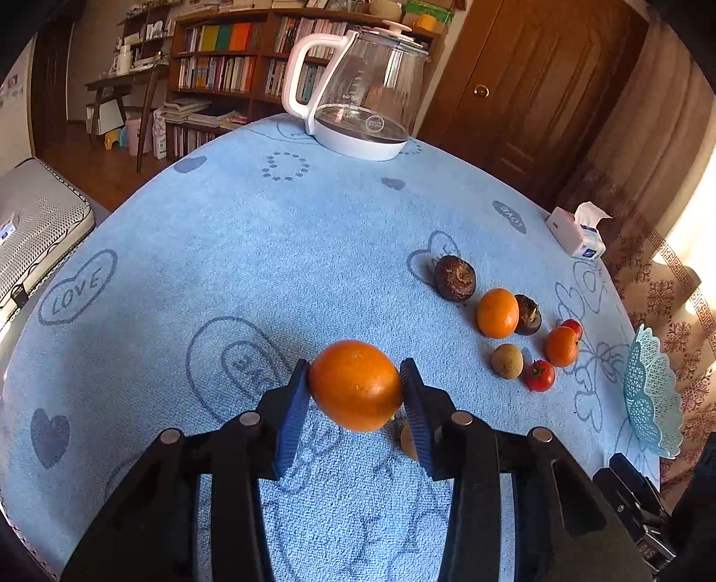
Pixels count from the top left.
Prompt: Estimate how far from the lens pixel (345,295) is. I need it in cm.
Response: 19.5 centimeters

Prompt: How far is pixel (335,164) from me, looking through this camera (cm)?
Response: 31.0 centimeters

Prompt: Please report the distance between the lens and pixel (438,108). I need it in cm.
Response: 110.6 centimeters

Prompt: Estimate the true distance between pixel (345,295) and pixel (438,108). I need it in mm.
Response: 1347 millimeters

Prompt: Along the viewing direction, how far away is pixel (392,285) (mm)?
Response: 215 millimeters

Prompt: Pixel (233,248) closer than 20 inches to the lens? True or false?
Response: True

